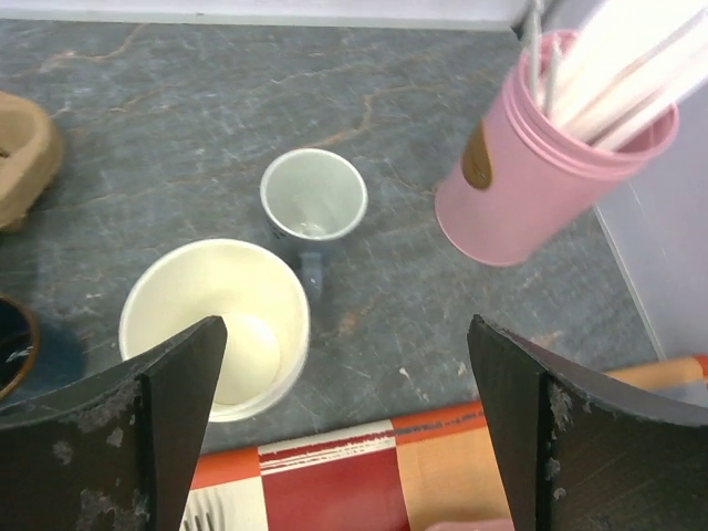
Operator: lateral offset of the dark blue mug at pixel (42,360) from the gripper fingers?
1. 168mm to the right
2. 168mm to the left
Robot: 2.
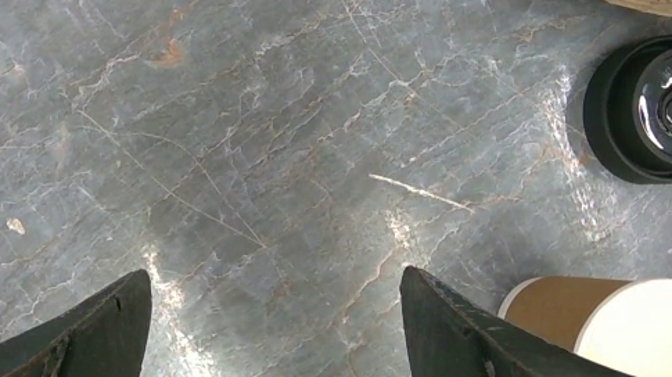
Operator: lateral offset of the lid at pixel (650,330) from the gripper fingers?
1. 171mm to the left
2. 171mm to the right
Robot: 2.
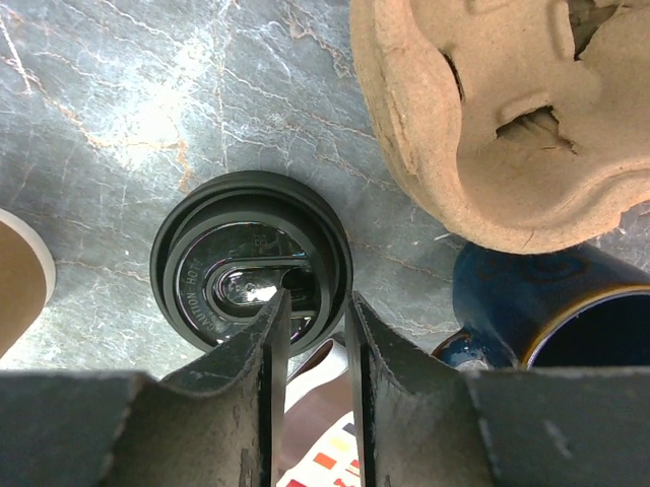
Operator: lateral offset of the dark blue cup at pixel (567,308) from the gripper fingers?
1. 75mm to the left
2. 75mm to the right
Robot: 2.
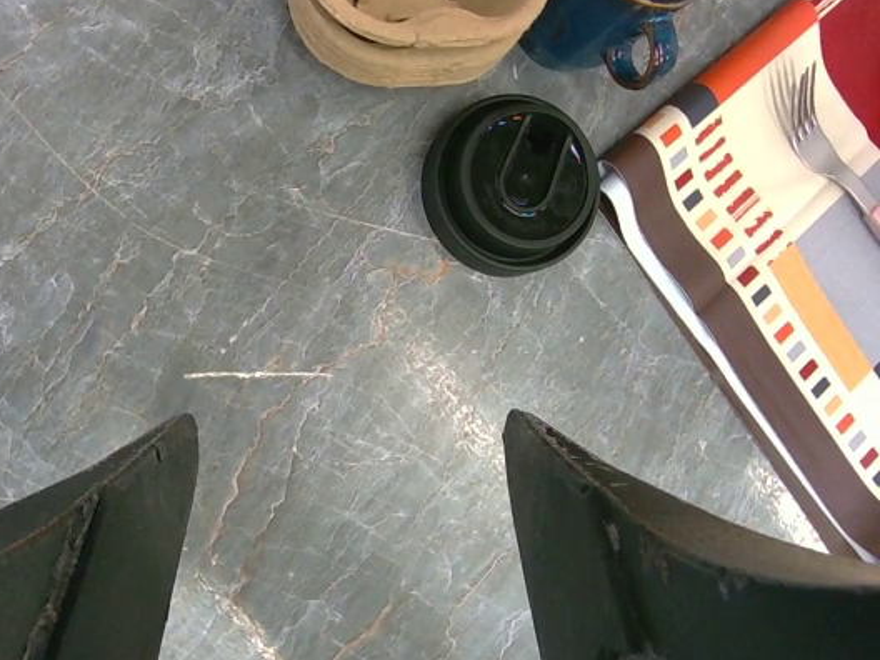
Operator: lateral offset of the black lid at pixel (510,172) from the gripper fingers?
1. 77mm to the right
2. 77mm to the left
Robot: 1.
